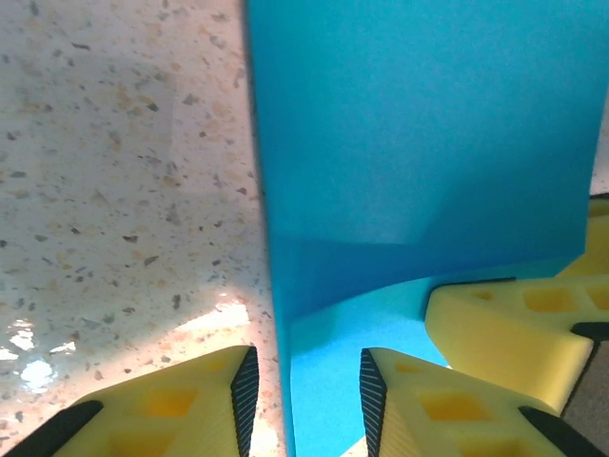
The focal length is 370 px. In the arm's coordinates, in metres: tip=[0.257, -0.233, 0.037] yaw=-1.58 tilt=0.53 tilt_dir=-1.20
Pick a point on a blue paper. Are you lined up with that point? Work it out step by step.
Blue paper: at (428, 129)
Going straight down, the gripper lands at: (267, 315)
Gap right in the image ≈ 0.054 m
Gap up in the image ≈ 0.056 m
Image right, in the arm's axes = (cos(yaw), sin(yaw)) = (cos(-1.58), sin(-1.58)) = (-0.009, -1.000)
Image up, in the arm's axes = (-sin(yaw), cos(yaw)) = (1.000, -0.009)
Move = gap right * image right + gap up * image up = 0.054 * (-0.009, -1.000) + 0.056 * (1.000, -0.009) = (0.056, -0.055) m
Goal = tip + move = (0.257, -0.233) + (0.056, -0.055) = (0.313, -0.288) m
Length of the move = sqrt(0.056^2 + (-0.055)^2) = 0.078 m
Lined up (within 0.02 m)? 0.078 >= 0.02, so no
